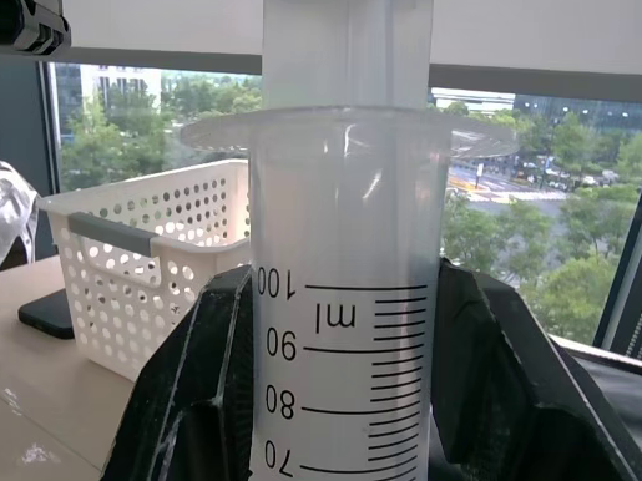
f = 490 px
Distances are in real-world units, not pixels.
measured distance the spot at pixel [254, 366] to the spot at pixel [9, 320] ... 15.8 in
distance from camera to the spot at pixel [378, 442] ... 3.3 in
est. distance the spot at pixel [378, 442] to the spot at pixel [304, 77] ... 2.6 in
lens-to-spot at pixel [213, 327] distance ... 2.9 in
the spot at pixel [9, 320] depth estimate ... 15.5 in
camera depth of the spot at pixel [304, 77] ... 3.4 in
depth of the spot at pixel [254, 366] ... 3.4 in
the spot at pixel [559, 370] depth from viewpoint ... 2.6 in
